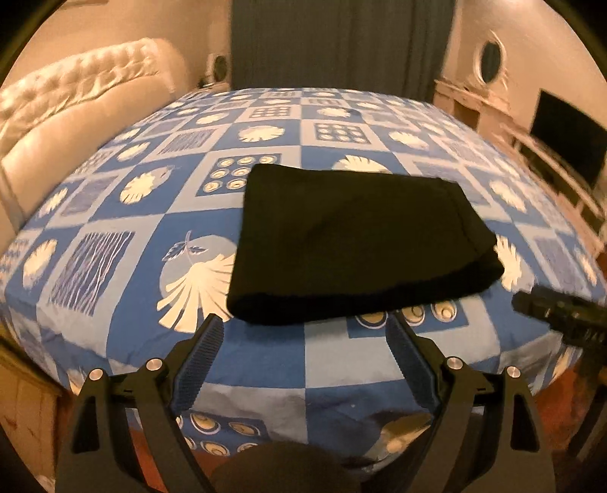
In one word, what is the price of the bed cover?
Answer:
Unknown
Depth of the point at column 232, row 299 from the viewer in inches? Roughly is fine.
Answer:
~7 in.
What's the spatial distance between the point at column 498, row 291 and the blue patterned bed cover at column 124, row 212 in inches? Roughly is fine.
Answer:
~25 in.
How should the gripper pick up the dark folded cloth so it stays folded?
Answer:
Grip all layers and lift slowly.
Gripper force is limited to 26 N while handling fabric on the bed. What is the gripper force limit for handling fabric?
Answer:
26 N
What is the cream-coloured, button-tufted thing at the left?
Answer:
A padded headboard.
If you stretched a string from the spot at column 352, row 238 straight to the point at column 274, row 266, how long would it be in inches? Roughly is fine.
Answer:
~3 in.
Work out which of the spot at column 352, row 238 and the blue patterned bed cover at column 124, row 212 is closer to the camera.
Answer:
The spot at column 352, row 238.
